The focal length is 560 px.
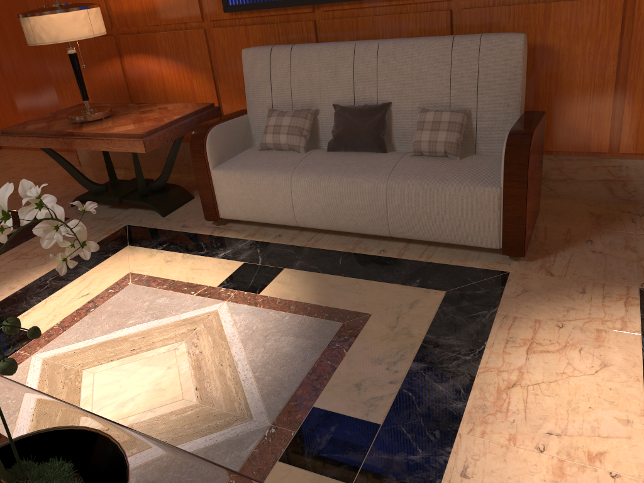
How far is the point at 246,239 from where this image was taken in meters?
3.08

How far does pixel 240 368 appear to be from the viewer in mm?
2085

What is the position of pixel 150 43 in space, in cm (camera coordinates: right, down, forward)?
(-118, -121, 384)

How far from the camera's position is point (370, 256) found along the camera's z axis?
9.04 feet

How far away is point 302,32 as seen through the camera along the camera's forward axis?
10.9ft

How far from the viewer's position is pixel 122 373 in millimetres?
2142

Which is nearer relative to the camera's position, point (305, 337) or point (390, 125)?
point (305, 337)

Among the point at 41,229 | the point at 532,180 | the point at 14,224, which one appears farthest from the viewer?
the point at 14,224

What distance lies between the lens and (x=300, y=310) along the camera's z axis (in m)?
2.39

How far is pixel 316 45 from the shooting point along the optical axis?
10.1 ft

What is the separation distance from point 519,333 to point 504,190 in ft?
2.09

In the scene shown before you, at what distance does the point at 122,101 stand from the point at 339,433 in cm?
327

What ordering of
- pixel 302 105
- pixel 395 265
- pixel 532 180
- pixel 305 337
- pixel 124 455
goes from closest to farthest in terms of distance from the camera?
pixel 124 455, pixel 305 337, pixel 532 180, pixel 395 265, pixel 302 105

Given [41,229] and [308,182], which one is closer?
[41,229]

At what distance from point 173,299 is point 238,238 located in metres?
0.62

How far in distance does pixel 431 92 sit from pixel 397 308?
1.15 meters

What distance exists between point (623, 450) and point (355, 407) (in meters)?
0.79

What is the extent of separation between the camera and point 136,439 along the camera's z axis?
1.15 meters

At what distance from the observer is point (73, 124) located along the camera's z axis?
347 centimetres

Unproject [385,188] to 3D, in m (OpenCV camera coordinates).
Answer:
(0.31, -0.15, 2.67)

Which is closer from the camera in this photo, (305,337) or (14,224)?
(305,337)

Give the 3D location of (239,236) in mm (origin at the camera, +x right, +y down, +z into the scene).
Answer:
(-461, 99, 3133)

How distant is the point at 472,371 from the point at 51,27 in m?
2.85
